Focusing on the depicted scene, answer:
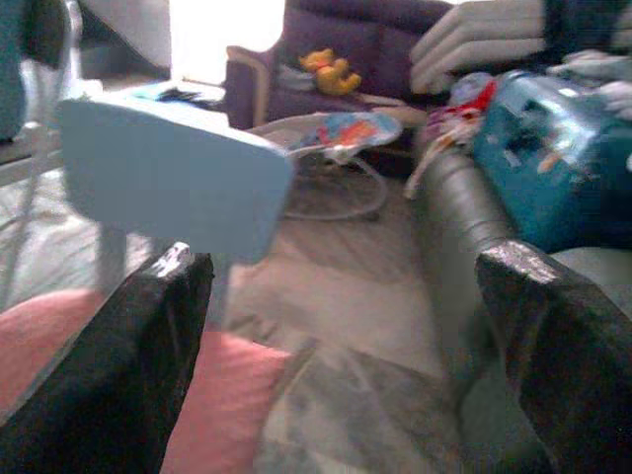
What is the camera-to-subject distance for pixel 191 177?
55.9cm

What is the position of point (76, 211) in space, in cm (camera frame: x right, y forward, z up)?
(-36.7, 61.2, 3.2)

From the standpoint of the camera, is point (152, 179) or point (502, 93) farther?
point (502, 93)

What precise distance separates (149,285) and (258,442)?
516 millimetres

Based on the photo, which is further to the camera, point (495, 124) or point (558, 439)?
point (495, 124)

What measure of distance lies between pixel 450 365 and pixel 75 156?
857mm

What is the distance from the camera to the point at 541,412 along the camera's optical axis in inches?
3.12

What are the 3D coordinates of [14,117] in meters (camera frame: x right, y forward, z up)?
(-0.663, 0.879, 0.254)

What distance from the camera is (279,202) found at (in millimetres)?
545

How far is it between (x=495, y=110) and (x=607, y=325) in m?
1.170

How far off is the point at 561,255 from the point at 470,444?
0.438 m

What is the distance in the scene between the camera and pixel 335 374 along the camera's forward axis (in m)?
0.998

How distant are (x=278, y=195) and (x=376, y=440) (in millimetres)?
632

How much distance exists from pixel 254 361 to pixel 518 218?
609 millimetres

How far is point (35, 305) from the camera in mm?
587

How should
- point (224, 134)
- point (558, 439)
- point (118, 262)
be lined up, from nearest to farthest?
point (558, 439) < point (224, 134) < point (118, 262)

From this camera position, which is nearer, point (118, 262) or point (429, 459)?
point (118, 262)

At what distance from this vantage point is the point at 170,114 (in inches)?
22.23

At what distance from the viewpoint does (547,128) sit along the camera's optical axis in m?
0.798

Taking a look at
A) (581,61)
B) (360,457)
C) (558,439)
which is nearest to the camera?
(558,439)

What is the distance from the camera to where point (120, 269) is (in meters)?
0.647

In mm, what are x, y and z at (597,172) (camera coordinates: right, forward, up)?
(451, 642, 97)

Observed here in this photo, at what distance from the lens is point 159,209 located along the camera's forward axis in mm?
584
